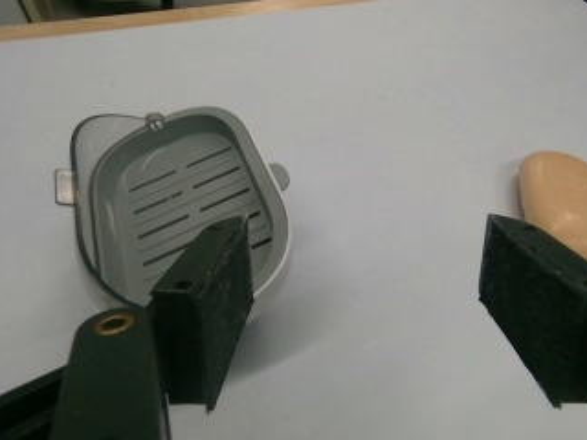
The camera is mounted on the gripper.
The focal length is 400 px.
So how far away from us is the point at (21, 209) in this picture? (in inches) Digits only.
9.5
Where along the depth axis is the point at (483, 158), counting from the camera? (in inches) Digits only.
11.3
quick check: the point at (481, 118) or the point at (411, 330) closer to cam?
point at (411, 330)
